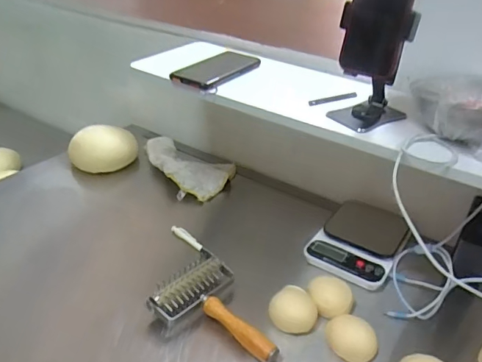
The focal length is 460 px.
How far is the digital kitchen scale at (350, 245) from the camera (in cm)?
76.2
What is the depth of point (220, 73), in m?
0.775
